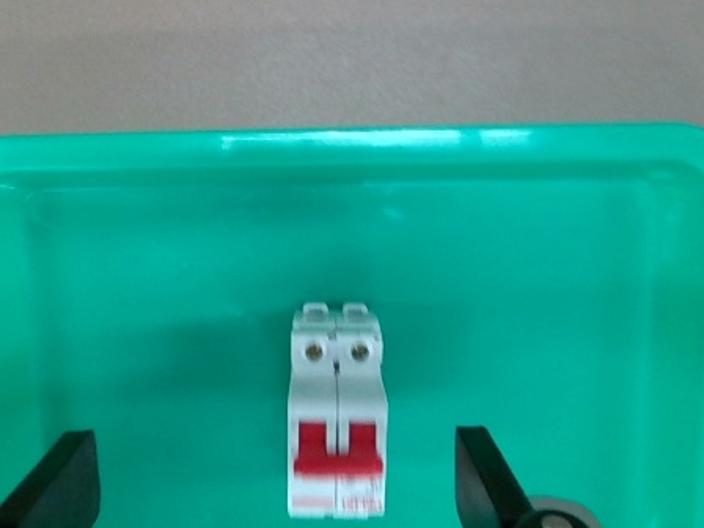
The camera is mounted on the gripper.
Let's figure out how wide the breaker is.
0.035 m.
I'm curious how long the breaker is.
0.079 m.
Between the green tray and the breaker, which is further from where the shot was taken?
The green tray.
